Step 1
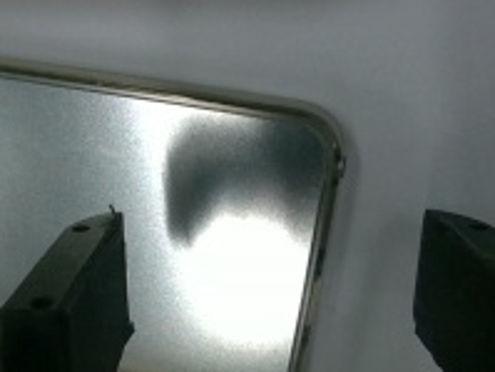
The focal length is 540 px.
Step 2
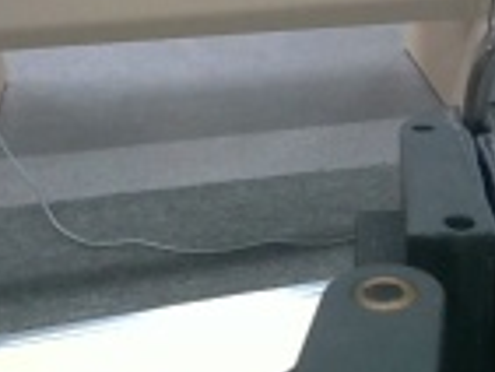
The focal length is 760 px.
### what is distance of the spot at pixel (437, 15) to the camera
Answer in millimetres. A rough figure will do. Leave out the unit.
1685

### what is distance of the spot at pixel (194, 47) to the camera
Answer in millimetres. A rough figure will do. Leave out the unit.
2400

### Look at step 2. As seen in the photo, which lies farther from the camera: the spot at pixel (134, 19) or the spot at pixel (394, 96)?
spot at pixel (394, 96)

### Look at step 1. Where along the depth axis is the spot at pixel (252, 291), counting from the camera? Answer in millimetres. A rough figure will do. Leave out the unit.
123

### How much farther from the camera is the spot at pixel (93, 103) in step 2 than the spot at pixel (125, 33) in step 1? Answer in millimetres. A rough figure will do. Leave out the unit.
2018

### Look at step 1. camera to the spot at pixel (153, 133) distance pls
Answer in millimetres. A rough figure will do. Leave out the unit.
118

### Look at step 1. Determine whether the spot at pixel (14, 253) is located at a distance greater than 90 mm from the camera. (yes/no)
yes

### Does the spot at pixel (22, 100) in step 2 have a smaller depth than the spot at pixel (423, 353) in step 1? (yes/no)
no

